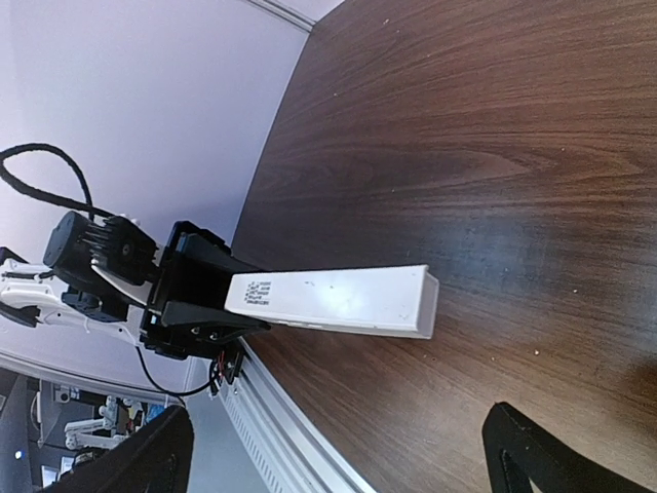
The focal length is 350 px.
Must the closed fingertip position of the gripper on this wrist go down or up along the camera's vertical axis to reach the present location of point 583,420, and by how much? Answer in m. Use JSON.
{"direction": "down", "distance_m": 0.039}

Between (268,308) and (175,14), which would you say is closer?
(268,308)

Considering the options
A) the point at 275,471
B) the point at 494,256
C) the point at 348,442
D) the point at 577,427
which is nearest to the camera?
the point at 577,427

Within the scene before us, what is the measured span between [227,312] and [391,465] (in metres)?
0.172

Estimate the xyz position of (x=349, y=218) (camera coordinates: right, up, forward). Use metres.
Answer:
(0.017, 0.028, 0.379)

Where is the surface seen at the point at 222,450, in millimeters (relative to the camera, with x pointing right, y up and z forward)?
(-188, -347, 497)

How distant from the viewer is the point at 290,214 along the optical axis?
0.514 meters

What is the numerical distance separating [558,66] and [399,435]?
1.005 ft

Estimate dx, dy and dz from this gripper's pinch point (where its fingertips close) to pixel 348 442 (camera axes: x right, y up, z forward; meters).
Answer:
(0.012, -0.122, 0.186)

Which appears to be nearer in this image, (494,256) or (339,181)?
(494,256)

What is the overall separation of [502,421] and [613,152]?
17.8cm

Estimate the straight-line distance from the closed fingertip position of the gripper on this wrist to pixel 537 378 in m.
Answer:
0.141

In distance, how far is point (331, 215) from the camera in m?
0.413

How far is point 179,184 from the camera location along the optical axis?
0.704 metres

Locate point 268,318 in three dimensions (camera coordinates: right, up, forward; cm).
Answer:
(-3.9, -4.5, 20.5)

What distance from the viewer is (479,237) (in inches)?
9.18

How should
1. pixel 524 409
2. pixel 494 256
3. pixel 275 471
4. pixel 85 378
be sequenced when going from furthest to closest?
pixel 85 378 → pixel 275 471 → pixel 494 256 → pixel 524 409

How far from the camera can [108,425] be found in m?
1.033

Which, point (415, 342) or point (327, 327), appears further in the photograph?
point (415, 342)

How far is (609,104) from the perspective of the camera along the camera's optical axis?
163mm

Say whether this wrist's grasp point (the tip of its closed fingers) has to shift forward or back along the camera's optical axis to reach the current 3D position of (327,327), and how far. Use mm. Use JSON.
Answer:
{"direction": "forward", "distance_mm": 80}

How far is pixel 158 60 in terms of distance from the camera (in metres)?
0.644

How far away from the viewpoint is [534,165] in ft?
0.679

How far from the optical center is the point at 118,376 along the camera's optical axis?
682mm

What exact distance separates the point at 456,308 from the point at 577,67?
7.88 inches

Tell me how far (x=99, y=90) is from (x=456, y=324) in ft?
2.605

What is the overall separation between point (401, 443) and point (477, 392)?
0.253 feet
